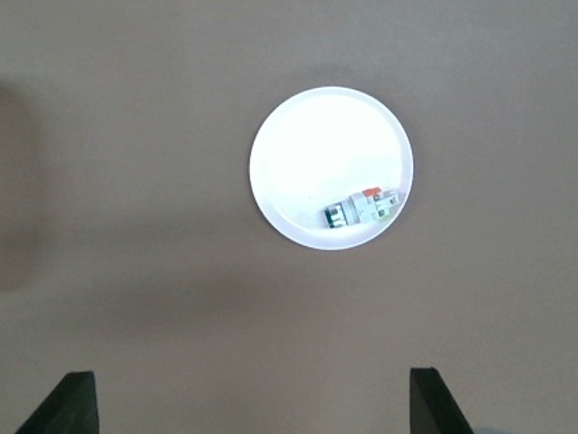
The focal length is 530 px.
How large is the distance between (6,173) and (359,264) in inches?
17.02

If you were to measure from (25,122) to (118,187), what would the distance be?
0.13 meters

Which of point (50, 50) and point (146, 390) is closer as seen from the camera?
point (50, 50)

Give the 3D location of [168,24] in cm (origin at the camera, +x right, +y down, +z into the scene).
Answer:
(-13.7, -22.0, 59.2)

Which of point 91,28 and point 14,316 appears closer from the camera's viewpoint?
point 91,28

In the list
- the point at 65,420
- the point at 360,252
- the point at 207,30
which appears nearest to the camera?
the point at 65,420

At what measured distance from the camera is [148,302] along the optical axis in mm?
649

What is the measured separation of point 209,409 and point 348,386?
17.4 centimetres

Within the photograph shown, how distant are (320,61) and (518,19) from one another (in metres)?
0.23

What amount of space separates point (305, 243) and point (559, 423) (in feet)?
1.27

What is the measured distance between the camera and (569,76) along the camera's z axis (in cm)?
59.2

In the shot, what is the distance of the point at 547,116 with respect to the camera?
1.970 ft

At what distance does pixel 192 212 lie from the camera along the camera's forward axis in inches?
24.77

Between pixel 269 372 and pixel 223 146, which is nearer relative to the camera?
pixel 223 146

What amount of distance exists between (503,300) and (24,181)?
0.59 meters

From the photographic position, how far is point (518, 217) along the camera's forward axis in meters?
0.62

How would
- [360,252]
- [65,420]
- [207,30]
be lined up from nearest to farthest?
1. [65,420]
2. [207,30]
3. [360,252]

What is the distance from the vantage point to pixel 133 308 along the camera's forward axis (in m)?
0.65

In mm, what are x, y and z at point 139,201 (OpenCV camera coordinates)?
(-177, -19, 628)

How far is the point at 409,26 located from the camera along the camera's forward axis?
1.925ft

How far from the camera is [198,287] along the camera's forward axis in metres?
0.65

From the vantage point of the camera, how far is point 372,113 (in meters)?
0.59

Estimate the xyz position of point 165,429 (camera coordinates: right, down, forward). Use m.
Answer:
(-0.154, 0.265, 0.678)
